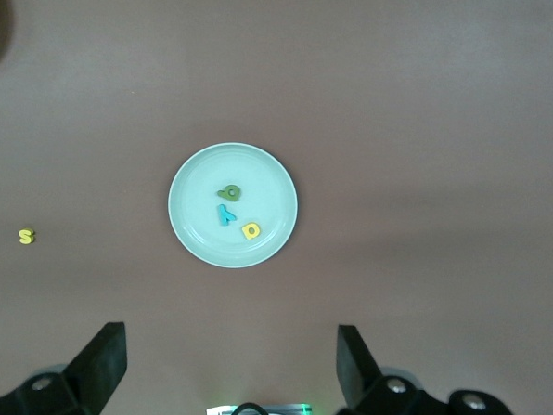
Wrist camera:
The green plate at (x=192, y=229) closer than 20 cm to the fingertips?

No.

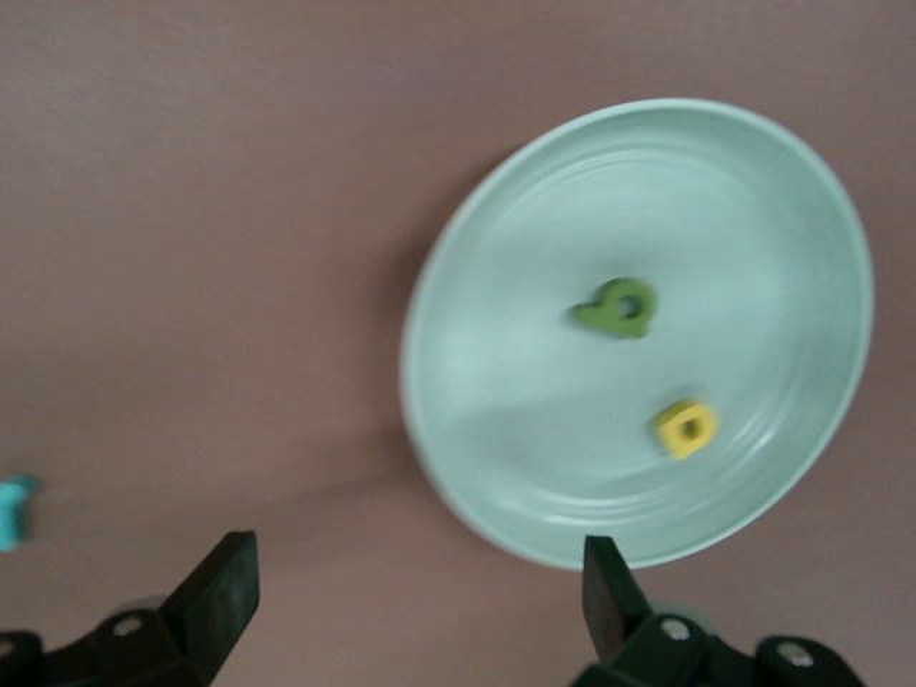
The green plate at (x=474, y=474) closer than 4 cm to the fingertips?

No.

